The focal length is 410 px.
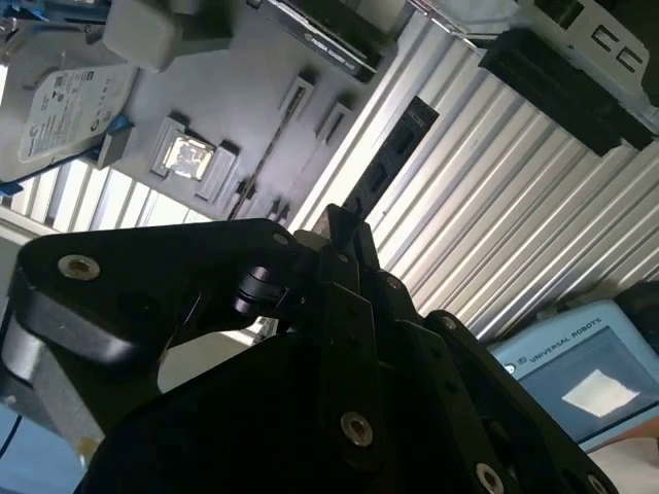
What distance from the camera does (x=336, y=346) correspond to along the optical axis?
0.078 metres

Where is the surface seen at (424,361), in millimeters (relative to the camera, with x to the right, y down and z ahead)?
(20, 24, 84)

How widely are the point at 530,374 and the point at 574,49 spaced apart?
0.364m

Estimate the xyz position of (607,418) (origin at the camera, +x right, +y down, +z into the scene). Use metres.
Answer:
(0.331, 0.205, 0.479)

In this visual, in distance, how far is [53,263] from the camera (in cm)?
7.0

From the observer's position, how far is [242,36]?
311 millimetres

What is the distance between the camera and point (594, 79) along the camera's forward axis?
18.5 cm

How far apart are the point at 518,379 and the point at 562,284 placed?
112mm

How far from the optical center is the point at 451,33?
30.9 centimetres

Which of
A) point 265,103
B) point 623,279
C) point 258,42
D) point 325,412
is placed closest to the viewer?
point 325,412

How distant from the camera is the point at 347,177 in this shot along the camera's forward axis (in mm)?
373

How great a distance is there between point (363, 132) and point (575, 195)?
0.208 meters

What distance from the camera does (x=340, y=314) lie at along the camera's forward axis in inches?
3.48

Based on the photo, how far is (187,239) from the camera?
9.3 centimetres

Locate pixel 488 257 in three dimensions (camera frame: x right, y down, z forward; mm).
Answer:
(162, 12, 413)

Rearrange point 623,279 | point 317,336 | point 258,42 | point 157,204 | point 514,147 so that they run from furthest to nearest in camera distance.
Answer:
point 623,279
point 157,204
point 514,147
point 258,42
point 317,336

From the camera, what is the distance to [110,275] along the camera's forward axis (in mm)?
74

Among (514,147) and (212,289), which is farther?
(514,147)

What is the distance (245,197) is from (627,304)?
0.412 metres

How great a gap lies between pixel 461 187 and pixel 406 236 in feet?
0.227

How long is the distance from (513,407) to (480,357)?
16 mm

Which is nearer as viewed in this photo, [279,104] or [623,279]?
[279,104]

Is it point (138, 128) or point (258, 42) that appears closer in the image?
point (258, 42)
